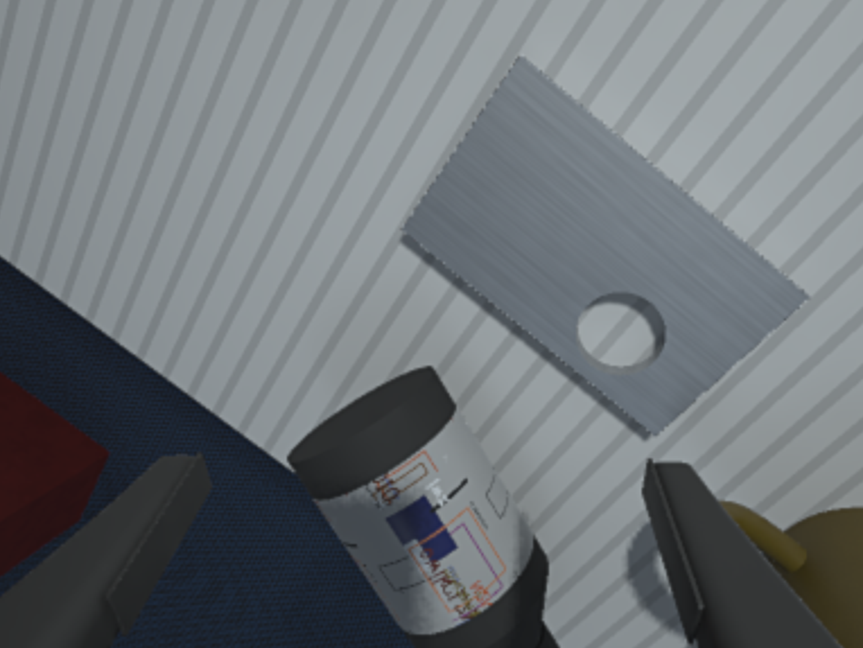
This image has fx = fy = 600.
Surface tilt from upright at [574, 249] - 90°
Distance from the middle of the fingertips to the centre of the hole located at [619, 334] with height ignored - 3.3 cm
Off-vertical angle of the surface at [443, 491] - 39°
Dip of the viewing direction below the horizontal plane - 65°
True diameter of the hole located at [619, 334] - 2.9 cm
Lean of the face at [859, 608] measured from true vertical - 3°
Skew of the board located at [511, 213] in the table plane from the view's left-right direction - 35°
